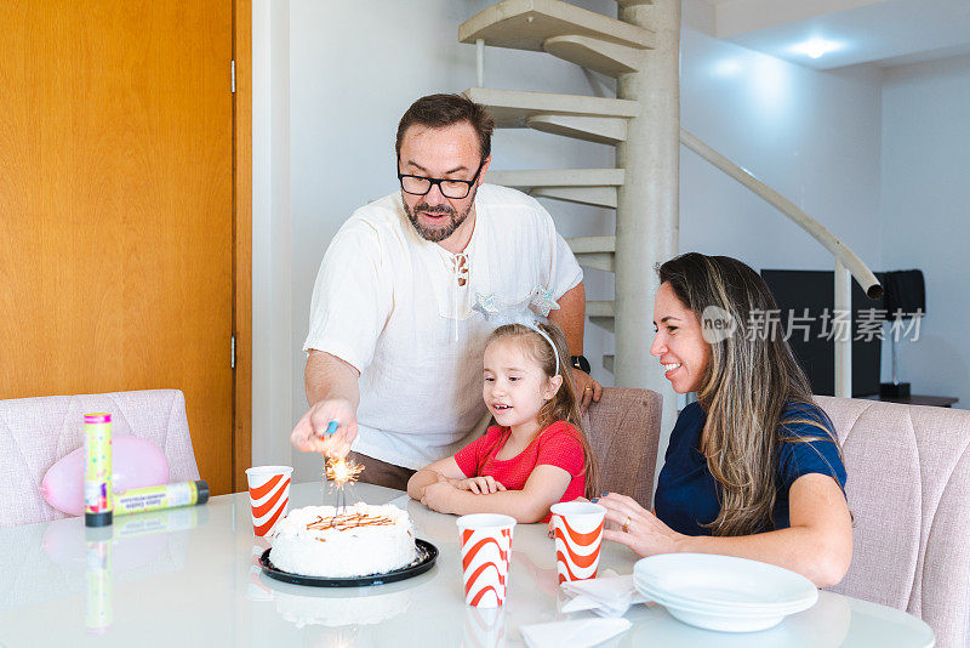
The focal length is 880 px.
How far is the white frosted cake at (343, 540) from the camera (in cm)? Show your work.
Opposite edges: (269, 544), (415, 533)
Actual size ≈ 20.1 cm
Size in pixels = √((415 - 269)² + (544 - 533)²) = 146 px
Distance from the camera = focal length × actual size / size in pixels = 880 × 20.1 / 146 = 121.2 cm
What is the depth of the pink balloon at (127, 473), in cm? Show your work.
Opposite edges: (43, 497), (162, 451)
Actual size ≈ 26.0 cm
Size in pixels = √((162 - 43)² + (497 - 451)²) = 128 px
Distance from the camera = focal length × actual size / size in pixels = 880 × 26.0 / 128 = 178.8 cm
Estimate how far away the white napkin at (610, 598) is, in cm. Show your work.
Opposite edges: (565, 601), (649, 601)
Actual size ≈ 10.4 cm
Size in pixels = 649 - 565 = 84 px
Distance from the camera = focal length × actual size / size in pixels = 880 × 10.4 / 84 = 109.0 cm
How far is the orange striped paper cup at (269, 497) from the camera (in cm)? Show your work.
Opposite edges: (265, 466), (265, 536)
Actual size ≈ 11.7 cm
Size in pixels = 536 - 466 = 70 px
Distance from the camera = focal length × actual size / size in pixels = 880 × 11.7 / 70 = 147.1 cm
